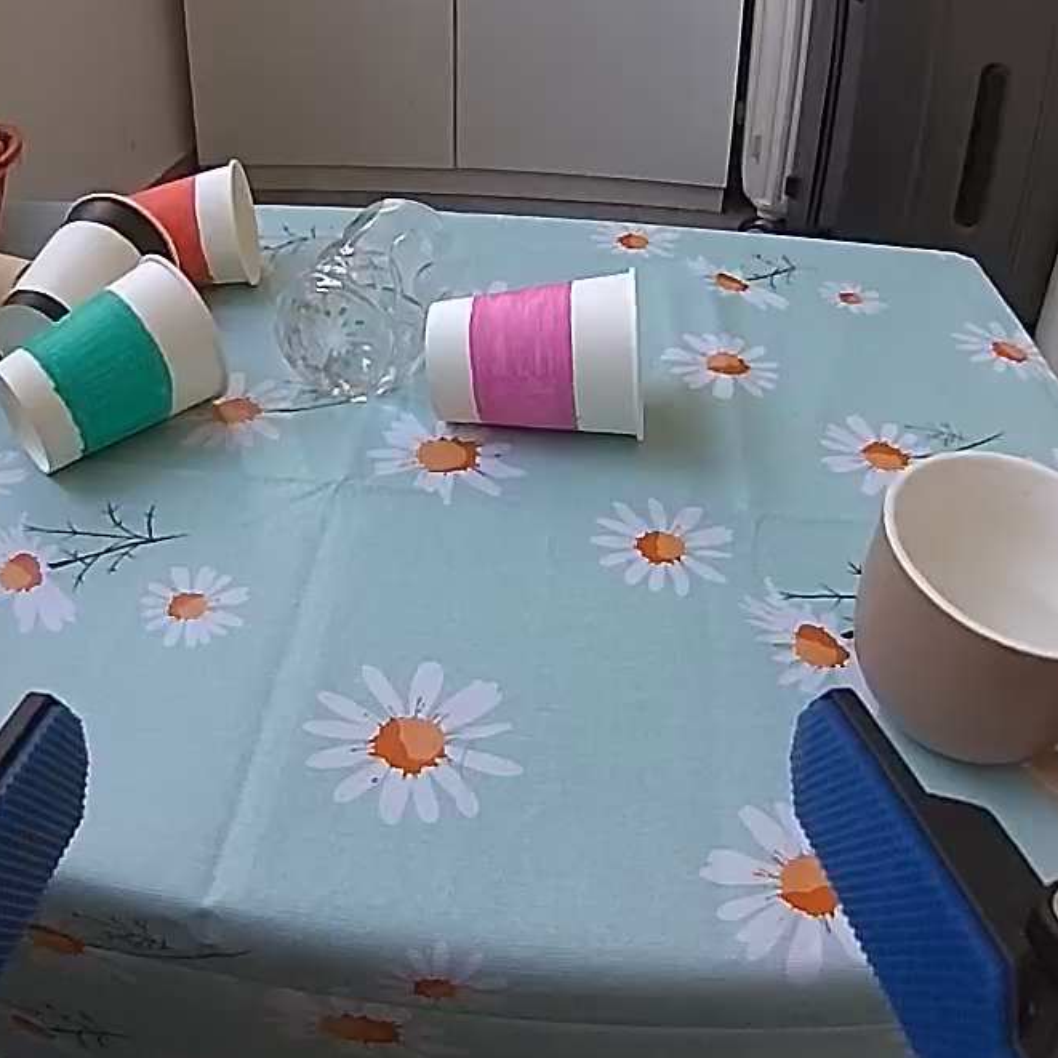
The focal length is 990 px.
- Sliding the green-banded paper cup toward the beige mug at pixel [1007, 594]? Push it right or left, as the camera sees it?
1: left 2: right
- 2
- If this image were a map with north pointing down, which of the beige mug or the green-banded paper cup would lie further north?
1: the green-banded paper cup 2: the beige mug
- 2
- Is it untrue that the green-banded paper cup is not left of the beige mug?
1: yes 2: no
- 1
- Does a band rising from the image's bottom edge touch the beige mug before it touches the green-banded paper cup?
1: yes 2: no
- 1
